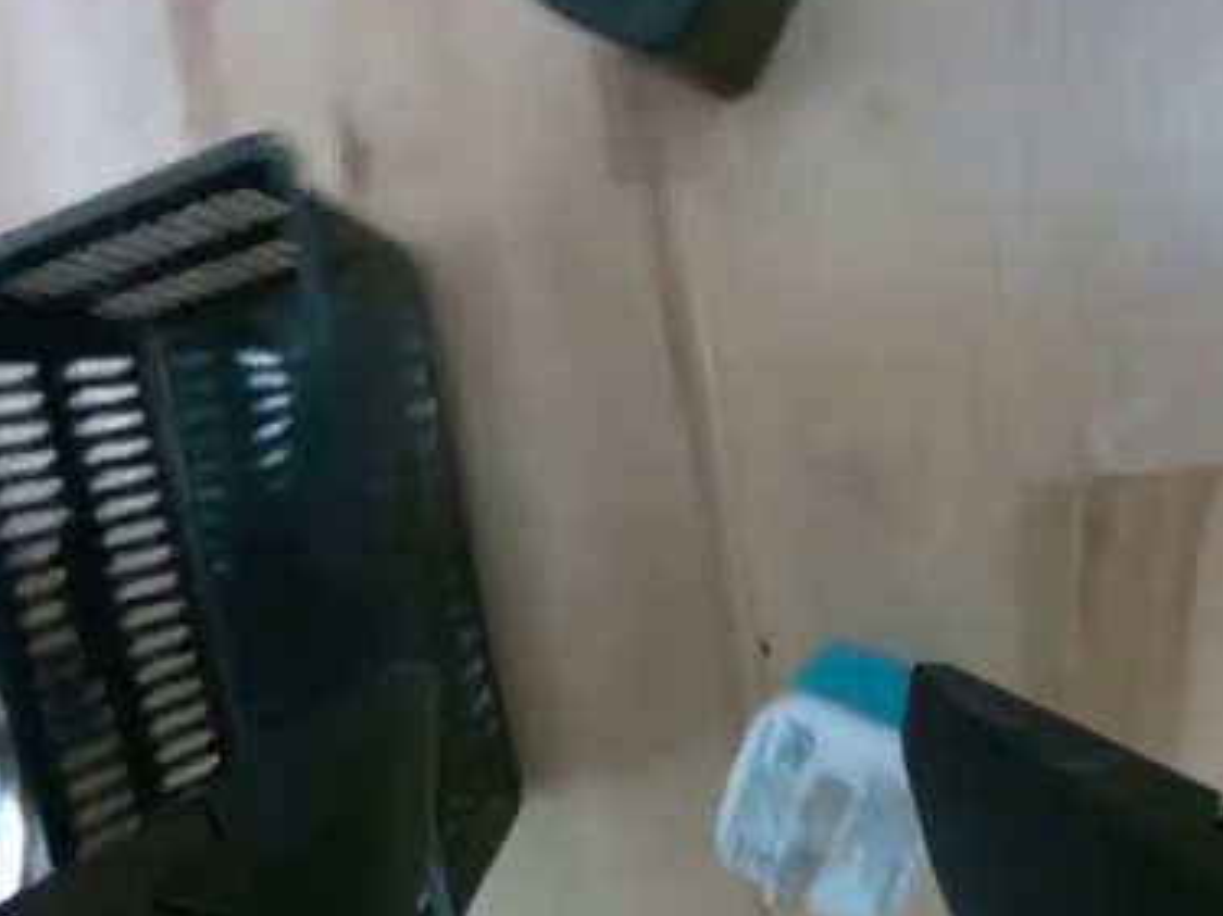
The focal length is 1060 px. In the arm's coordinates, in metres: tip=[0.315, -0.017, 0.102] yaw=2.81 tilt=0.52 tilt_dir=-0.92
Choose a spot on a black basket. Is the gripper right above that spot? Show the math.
Black basket: pixel (174, 340)
Spot straight below the gripper: (863, 589)
Gap right in the image ≈ -0.169 m
Gap up in the image ≈ 0.054 m
Image right, in the arm's axes = (cos(yaw), sin(yaw)) = (cos(2.81), sin(2.81)) = (-0.946, 0.326)
Image up, in the arm's axes = (-sin(yaw), cos(yaw)) = (-0.326, -0.946)
Move = gap right × image right + gap up × image up = -0.169 × (-0.946, 0.326) + 0.054 × (-0.326, -0.946) = (0.142, -0.106) m
New position = tip + move = (0.315, -0.017) + (0.142, -0.106) = (0.457, -0.123) m
Distance to move = √(0.142² + (-0.106)²) = 0.177 m
Lined up (within 0.02 m)? 0.177 ≥ 0.02, so no
